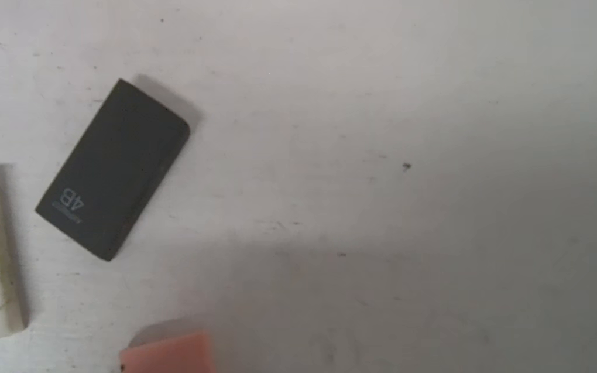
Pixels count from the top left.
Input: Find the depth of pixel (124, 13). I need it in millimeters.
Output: About 127 mm.
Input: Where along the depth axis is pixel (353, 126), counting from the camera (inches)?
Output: About 5 in.
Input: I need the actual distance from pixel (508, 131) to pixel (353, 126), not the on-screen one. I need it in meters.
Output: About 0.05 m.
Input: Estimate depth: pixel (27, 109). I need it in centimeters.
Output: About 11 cm.
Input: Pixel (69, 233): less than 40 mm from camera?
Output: No.
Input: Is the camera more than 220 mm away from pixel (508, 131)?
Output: No.
